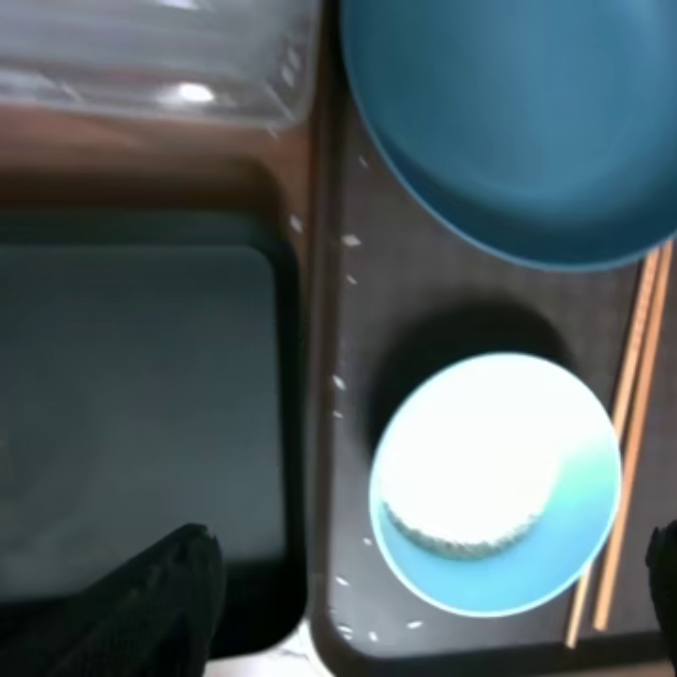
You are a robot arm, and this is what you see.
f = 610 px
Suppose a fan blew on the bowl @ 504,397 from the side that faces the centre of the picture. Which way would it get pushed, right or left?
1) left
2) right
2)
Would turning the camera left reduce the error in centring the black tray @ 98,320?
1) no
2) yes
2)
